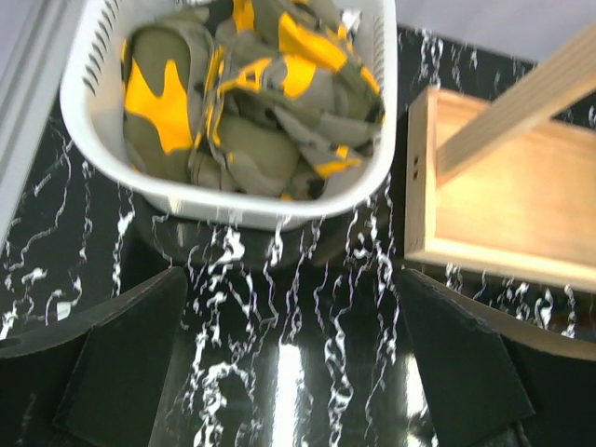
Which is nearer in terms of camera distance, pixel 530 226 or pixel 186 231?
pixel 186 231

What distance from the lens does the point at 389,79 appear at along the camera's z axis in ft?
1.203

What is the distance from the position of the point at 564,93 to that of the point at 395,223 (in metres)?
0.239

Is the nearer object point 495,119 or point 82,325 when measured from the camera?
point 82,325

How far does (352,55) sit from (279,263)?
241 mm

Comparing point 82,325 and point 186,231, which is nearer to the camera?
point 82,325

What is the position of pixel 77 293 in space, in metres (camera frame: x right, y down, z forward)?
(-0.236, 0.071, 0.383)

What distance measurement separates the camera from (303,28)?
32.4 cm

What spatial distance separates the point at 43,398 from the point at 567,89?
378 mm

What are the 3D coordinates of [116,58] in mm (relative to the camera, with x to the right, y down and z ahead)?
(-174, -161, 342)

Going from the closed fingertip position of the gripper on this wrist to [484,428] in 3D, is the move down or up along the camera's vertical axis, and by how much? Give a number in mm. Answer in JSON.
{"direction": "down", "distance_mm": 27}

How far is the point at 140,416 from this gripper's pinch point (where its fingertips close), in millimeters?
73

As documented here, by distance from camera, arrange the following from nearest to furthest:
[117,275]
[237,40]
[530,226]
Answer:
[237,40] → [117,275] → [530,226]

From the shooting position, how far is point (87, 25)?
30.4 cm

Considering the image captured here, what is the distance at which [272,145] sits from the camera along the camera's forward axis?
1.182ft

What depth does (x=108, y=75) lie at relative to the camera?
1.075ft

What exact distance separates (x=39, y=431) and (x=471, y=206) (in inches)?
21.50

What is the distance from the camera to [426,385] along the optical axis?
0.117 metres

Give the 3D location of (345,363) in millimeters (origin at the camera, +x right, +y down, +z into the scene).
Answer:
(55, 161, 426)

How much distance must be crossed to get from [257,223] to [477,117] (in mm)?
271

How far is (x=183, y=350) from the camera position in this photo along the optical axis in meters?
0.391

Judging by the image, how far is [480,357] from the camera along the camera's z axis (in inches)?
3.31

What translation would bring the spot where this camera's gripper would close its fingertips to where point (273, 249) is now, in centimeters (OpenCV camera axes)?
(-3.0, 0.8, 29.5)

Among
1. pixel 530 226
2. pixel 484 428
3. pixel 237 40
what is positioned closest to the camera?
pixel 484 428

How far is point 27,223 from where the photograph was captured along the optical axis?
15.40 inches

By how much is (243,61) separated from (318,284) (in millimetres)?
260

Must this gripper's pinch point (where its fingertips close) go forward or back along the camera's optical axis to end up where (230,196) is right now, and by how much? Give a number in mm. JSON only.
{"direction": "forward", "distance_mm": 155}
